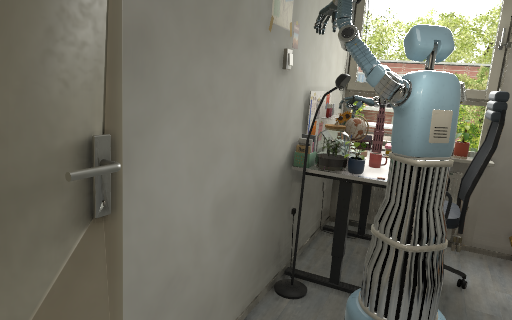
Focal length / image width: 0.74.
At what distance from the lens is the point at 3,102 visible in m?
0.631

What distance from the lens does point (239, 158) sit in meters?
1.761

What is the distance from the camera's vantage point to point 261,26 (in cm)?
176.3

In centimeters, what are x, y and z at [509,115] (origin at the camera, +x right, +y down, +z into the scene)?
(193.5, -34.0, 292.7)

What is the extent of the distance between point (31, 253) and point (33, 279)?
0.176 feet

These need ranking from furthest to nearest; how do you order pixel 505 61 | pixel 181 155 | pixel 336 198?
pixel 336 198 > pixel 505 61 > pixel 181 155

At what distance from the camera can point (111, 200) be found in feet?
2.816

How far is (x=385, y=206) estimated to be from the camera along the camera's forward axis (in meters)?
1.762

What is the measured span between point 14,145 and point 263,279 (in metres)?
1.851

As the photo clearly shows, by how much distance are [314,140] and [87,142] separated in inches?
70.31

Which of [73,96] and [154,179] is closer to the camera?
[73,96]

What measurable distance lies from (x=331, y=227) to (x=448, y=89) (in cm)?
203.3

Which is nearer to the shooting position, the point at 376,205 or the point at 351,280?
the point at 351,280

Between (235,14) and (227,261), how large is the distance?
109.7cm

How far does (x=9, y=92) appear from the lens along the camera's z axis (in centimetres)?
63.6

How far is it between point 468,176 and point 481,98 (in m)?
0.773

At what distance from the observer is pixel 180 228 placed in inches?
55.44

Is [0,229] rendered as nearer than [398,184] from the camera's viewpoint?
Yes

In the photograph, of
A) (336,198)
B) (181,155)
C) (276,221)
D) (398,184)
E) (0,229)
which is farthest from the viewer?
(336,198)

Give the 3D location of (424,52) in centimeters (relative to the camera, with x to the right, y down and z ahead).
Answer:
(71.2, -45.5, 162.1)

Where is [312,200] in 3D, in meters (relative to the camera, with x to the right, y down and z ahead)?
(0.448, 0.321, 3.043)

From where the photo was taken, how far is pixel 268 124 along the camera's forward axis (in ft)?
6.590

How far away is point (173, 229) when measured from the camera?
4.490ft
